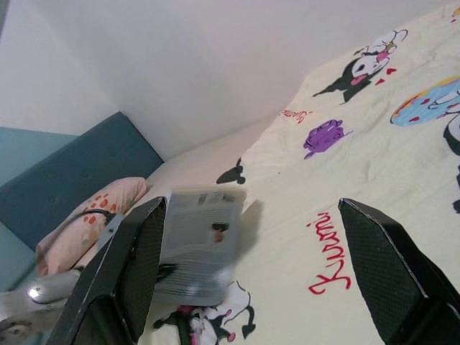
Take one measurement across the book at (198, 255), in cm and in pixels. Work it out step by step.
True span ~ 18.1 cm
Endpoints: (191, 305), (208, 186)
Span in the image = sqrt((208 - 191)**2 + (305 - 186)**2) = 120 px
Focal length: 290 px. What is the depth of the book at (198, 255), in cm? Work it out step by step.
Depth = focal length * true span / span in the image = 290 * 18.1 / 120 = 43.7 cm
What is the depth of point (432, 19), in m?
0.714
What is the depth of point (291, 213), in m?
0.443
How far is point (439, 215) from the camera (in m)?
0.271
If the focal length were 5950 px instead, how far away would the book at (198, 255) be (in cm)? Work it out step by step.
Depth = focal length * true span / span in the image = 5950 * 18.1 / 120 = 897.5 cm
